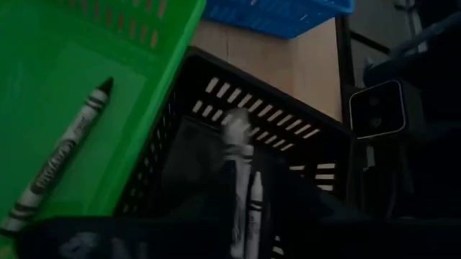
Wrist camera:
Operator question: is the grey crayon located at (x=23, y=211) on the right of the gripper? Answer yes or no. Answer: no
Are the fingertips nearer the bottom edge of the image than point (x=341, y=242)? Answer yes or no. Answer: no
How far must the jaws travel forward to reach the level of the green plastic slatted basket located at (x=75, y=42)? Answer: 52 mm
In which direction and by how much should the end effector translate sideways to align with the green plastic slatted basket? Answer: left: 104 mm
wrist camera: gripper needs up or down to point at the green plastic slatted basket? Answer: up
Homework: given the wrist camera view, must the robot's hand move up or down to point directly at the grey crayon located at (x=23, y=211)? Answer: down
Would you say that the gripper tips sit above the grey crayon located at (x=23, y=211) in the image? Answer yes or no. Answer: yes
